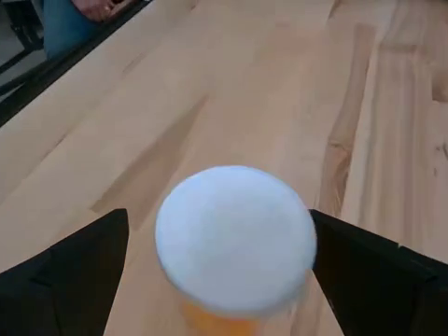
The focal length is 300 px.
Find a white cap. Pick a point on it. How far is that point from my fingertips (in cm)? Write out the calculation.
Where the fingertips would meet: at (220, 221), depth ≈ 10.9 cm
White cap: at (236, 236), depth ≈ 8.5 cm
Forward = object depth − fingertip depth = 8.5 − 10.9 = -2.4 cm
Right of the fingertips ≈ 0.2 cm
Down from the fingertips ≈ 0.0 cm
Total distance = √(forward² + right² + down²) = √((-2.4)² + 0.2² + 0.0²) = 2.4 cm
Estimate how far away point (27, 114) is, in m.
0.223
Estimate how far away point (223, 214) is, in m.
0.089
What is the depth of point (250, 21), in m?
0.296
